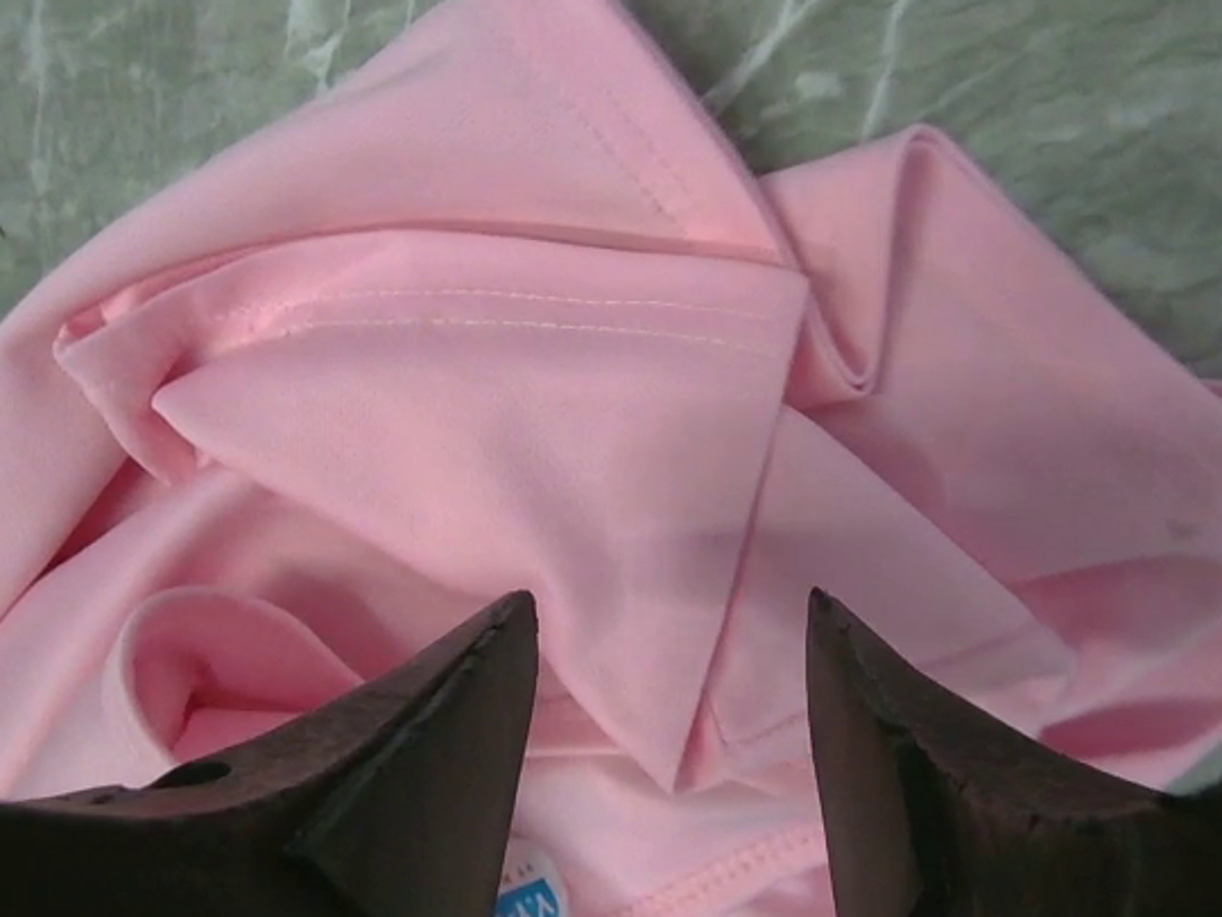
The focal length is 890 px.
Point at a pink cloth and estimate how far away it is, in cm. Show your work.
Pixel: (478, 333)
Endpoints: (37, 289), (1218, 737)
Apparent size = sqrt((1218 - 37)^2 + (737 - 289)^2) = 1263 px
Real size: about 25.5 cm
Depth = focal length * real size / apparent size = 890 * 25.5 / 1263 = 18.0 cm
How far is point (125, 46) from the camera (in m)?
0.20
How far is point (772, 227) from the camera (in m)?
0.17
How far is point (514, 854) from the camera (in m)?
0.21
